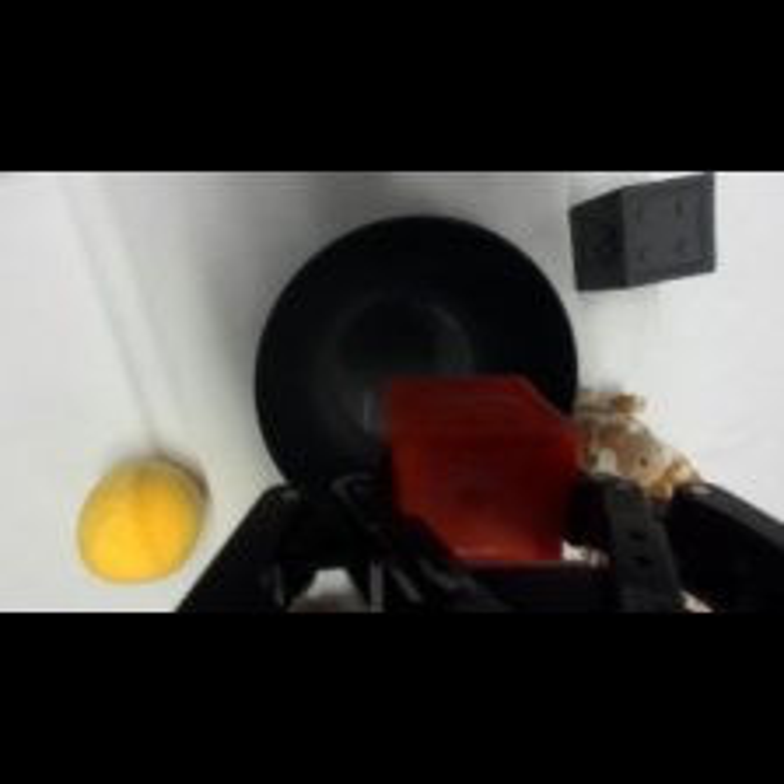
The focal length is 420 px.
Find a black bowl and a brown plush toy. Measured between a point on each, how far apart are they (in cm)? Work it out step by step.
Black bowl: pixel (411, 299), depth ≈ 27.8 cm
Brown plush toy: pixel (617, 442), depth ≈ 25.7 cm
Gap across the image ≈ 15.5 cm
Depth gap = 27.8 − 25.7 = 2.1 cm
Total distance = √(gap across the image² + depth gap²) = √(15.5² + 2.1²) = 15.6 cm
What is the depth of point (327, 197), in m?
0.263
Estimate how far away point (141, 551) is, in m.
0.233
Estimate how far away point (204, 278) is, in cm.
26.3
